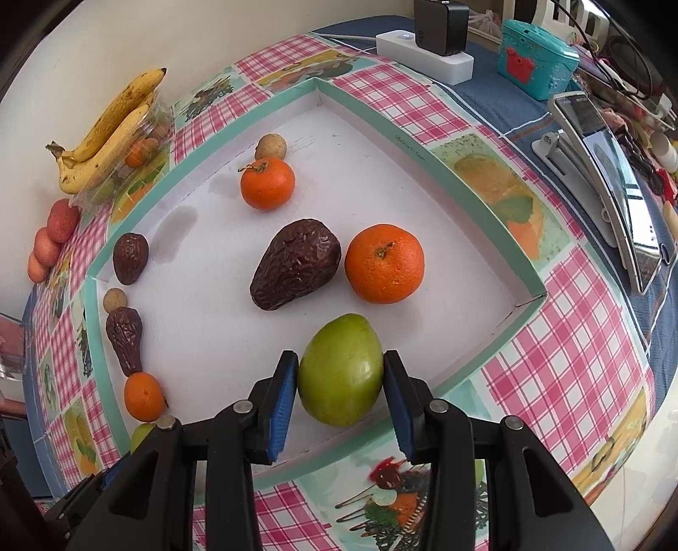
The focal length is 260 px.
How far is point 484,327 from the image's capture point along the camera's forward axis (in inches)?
4.91

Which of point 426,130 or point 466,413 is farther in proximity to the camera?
point 426,130

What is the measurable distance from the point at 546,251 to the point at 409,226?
0.096 meters

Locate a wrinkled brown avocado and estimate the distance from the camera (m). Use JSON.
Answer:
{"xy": [296, 264], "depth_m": 0.120}

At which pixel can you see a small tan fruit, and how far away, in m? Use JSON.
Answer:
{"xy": [271, 146], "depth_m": 0.161}

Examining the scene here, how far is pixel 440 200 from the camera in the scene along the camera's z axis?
0.468 ft

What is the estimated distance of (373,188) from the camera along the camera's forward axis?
156 millimetres

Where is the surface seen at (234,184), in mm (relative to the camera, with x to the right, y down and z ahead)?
(-82, -84, 181)

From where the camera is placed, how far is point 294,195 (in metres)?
0.166

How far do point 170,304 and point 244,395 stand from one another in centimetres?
9.1

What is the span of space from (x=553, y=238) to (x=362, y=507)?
206mm

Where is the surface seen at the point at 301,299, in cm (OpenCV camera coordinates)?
(-2.0, 0.4, 14.6)

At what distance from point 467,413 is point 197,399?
165 millimetres

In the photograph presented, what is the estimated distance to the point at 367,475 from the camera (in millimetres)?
116

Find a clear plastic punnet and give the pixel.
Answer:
(143, 151)

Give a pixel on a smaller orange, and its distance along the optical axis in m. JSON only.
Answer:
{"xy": [268, 182], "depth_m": 0.141}

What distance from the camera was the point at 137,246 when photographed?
16.4 centimetres

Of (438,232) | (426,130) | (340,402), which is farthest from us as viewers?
(426,130)

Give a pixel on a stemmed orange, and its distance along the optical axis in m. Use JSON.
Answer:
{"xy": [384, 263], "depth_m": 0.111}

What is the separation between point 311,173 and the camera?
16.8 centimetres

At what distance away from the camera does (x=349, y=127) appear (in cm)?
17.5

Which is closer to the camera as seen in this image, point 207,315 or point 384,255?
point 384,255
